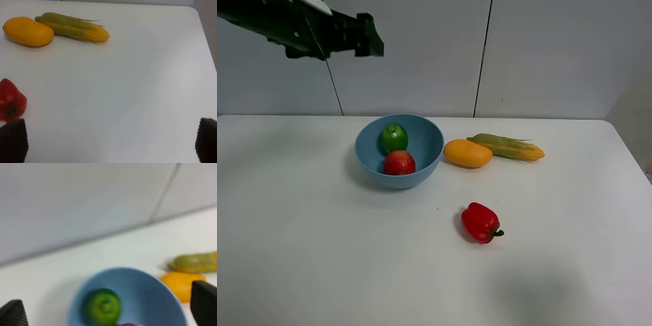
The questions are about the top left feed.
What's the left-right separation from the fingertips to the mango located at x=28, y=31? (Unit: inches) left by 6.7
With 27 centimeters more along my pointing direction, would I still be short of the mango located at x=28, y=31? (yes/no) yes
